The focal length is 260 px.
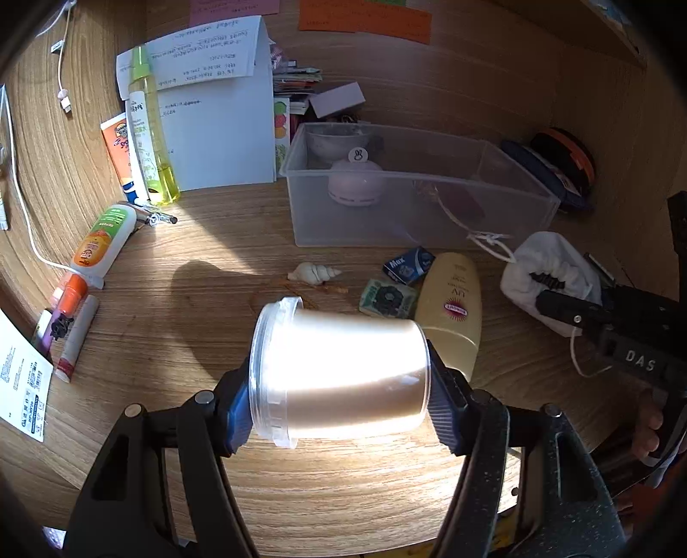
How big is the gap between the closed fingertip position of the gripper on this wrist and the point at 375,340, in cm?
3.9

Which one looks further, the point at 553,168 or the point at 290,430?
the point at 553,168

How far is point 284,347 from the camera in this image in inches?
3.49

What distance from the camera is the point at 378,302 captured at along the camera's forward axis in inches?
6.94

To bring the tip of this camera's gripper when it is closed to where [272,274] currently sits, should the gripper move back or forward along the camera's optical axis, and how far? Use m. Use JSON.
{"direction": "forward", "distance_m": 0.075}

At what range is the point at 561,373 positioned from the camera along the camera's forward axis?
0.15 m

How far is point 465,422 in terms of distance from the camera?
0.06m

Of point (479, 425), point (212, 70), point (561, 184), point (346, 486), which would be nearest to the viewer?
point (479, 425)

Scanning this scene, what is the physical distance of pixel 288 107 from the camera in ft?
0.87

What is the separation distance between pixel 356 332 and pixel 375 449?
76mm

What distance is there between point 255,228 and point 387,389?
0.21m

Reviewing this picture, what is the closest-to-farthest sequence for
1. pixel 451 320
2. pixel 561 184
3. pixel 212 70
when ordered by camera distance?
pixel 451 320 < pixel 212 70 < pixel 561 184

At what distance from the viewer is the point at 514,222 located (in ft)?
0.69

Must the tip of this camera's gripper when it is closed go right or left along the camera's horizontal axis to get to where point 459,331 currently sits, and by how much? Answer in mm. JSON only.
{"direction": "right", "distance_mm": 69}

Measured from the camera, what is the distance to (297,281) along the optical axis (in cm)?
20.0

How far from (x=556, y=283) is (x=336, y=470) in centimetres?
18.2

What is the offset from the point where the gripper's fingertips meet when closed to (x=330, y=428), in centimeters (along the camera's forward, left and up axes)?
(-4.9, 0.4, -1.8)

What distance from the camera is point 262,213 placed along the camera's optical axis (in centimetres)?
26.5

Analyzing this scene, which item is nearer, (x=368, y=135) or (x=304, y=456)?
(x=304, y=456)

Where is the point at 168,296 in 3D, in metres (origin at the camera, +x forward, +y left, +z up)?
(0.181, 0.143, -0.015)

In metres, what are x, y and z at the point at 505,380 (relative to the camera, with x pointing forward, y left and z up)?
(0.147, -0.111, -0.070)

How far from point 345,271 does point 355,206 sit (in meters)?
0.05

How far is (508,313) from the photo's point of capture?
188 millimetres

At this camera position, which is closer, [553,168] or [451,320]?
[451,320]

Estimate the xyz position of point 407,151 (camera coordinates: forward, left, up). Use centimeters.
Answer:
(31.0, -8.3, 16.6)

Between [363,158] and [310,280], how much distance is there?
0.527 feet

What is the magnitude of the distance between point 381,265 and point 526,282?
11.8cm
